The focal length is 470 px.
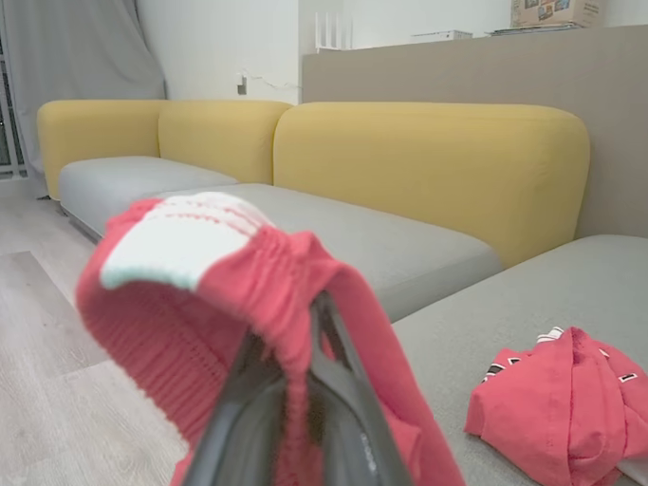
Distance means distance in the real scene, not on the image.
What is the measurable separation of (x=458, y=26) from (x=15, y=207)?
2.695 meters

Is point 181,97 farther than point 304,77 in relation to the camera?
Yes

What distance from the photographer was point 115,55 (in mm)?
3115

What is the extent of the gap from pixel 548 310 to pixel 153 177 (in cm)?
160.0

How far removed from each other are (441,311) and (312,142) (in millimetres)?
1133

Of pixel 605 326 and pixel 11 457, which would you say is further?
pixel 11 457

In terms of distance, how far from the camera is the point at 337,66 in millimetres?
1986

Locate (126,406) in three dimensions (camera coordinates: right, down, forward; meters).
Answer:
(-0.456, 0.378, 1.046)

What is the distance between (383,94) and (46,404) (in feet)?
4.935

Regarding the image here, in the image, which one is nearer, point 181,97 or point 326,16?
point 326,16

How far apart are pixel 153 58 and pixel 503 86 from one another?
269.2 centimetres

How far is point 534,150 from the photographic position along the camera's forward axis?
3.818 feet

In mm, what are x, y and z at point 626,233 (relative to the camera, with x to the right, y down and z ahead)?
(800, -27, 1237)

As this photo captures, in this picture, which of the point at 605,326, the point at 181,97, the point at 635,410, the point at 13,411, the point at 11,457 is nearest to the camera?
the point at 635,410

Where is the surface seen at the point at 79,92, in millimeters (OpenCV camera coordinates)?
(-1678, -1032, 3093)

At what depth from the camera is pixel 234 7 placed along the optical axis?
248.2 centimetres

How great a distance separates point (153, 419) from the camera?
100.9 cm

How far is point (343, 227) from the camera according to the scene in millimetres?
1201

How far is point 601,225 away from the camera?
1.279 metres

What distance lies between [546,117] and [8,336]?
1629 millimetres

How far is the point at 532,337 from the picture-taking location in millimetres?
666

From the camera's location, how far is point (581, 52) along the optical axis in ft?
4.125

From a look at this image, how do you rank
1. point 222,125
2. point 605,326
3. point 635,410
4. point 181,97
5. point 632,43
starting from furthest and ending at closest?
point 181,97, point 222,125, point 632,43, point 605,326, point 635,410
